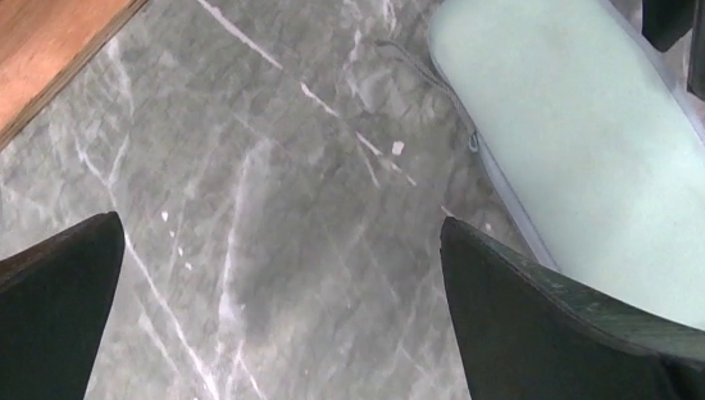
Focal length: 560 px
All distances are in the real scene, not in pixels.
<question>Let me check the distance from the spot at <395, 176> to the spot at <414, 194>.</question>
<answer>1.4 centimetres</answer>
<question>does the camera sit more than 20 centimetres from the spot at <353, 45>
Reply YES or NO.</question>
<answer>YES.</answer>
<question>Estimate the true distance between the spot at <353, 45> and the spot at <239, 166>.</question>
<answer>9.1 centimetres or so.</answer>
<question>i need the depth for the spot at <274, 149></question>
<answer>It's roughly 29.3 centimetres from the lens.</answer>
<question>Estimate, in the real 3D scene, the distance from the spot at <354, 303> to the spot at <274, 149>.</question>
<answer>I get 9.0 centimetres.</answer>
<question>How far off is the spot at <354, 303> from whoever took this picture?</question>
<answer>About 28.4 centimetres.</answer>
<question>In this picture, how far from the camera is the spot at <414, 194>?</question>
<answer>29.1 centimetres or so.</answer>
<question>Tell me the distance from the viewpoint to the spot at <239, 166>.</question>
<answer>That's 29.1 centimetres.</answer>
